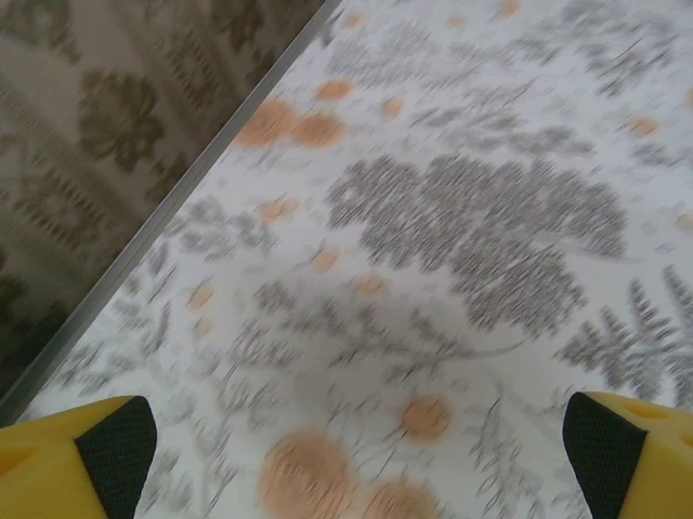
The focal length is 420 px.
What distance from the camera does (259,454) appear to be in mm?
181

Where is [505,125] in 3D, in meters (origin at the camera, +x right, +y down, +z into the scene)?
(0.094, -0.081, 0.254)

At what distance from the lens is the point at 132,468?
8.7cm

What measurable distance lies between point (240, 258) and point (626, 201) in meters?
0.206

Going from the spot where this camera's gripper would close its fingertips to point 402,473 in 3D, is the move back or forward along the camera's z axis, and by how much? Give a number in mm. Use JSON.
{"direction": "forward", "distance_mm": 76}

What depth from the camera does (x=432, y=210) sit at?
0.758 ft

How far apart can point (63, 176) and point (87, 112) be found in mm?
42

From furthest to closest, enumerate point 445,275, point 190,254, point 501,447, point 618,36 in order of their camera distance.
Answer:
1. point 618,36
2. point 190,254
3. point 445,275
4. point 501,447

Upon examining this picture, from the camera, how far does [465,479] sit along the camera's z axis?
0.541 feet

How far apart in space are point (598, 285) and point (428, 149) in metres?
0.119

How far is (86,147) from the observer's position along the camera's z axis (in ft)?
0.872

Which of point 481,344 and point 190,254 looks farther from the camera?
point 190,254

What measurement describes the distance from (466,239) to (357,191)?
68 mm

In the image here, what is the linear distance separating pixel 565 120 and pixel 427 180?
9.2cm

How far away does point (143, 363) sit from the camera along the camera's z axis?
0.210 m

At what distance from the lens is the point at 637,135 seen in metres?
0.236

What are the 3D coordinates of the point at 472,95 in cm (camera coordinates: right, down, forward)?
(7.9, -10.6, 27.1)

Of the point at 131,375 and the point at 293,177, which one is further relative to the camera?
the point at 293,177

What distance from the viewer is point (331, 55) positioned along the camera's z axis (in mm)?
313

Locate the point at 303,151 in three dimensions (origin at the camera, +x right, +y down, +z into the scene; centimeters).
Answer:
(-2.9, -6.9, 26.7)

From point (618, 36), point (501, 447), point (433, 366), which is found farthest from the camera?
point (618, 36)

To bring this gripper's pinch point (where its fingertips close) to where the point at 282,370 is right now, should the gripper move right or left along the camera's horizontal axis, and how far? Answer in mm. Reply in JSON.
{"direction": "left", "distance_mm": 34}

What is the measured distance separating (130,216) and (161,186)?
0.035m

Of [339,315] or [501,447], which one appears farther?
[339,315]

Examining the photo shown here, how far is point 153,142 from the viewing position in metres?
0.310

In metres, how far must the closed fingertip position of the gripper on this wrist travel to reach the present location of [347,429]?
0.095

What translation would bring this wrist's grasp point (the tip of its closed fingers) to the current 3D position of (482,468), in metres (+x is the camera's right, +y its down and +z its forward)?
(0.051, 0.048, 0.072)
